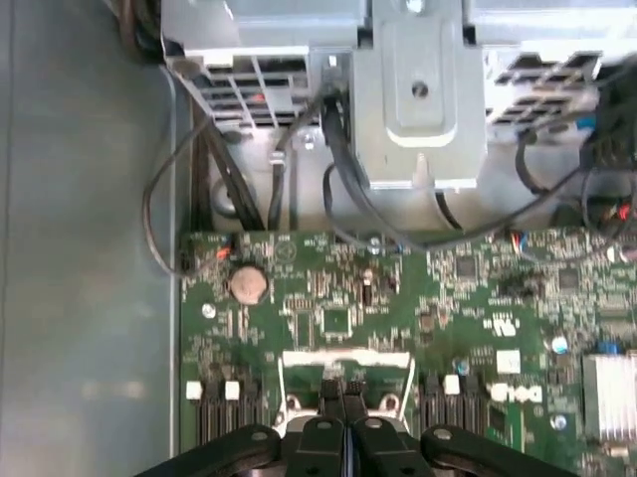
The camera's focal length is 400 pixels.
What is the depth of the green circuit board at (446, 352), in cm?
22.2
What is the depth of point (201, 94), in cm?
18.8
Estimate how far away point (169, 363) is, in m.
0.214
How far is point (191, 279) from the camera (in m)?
0.225
